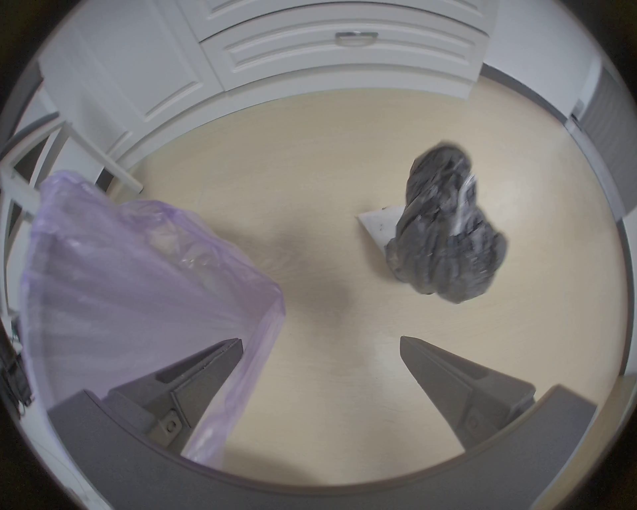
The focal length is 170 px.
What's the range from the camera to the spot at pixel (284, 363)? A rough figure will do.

0.21 m

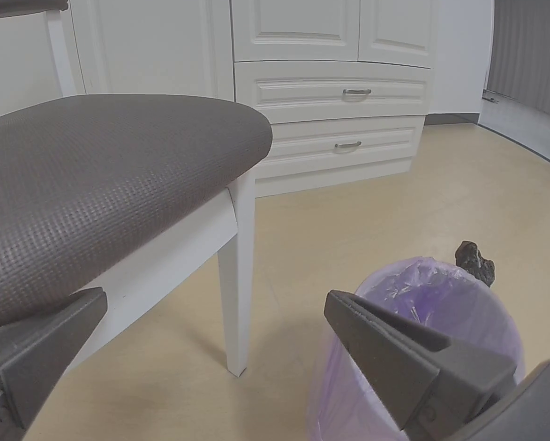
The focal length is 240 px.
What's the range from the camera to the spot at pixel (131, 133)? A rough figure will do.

0.11 m

